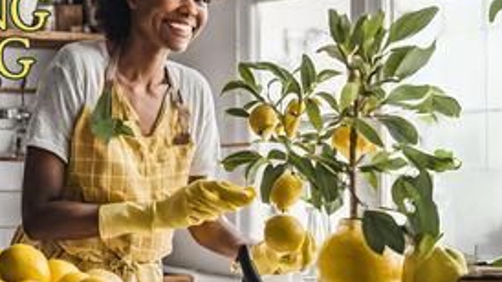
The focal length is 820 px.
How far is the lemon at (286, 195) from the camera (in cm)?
138.3
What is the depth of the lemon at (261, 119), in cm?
149.2
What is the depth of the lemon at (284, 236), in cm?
138.8
